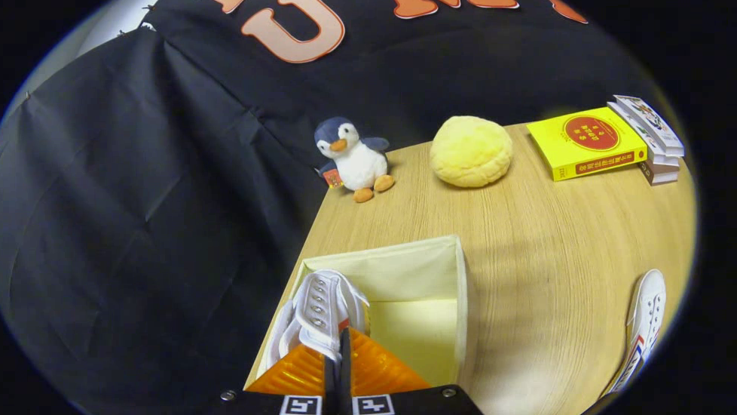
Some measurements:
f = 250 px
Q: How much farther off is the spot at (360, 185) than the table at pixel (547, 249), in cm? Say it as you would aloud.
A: Twenty-eight centimetres.
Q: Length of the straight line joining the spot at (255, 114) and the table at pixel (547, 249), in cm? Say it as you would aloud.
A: Ninety-nine centimetres.
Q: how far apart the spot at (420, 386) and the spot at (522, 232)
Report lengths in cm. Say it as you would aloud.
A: Thirty-six centimetres.
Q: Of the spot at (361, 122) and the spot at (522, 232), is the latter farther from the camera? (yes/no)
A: No.
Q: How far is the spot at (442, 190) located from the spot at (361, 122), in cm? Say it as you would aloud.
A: Forty-two centimetres.
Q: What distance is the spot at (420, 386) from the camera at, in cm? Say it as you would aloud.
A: Seven centimetres.
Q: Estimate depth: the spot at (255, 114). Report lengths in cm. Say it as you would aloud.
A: Eighty-two centimetres.
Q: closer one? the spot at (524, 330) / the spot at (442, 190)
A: The spot at (524, 330).
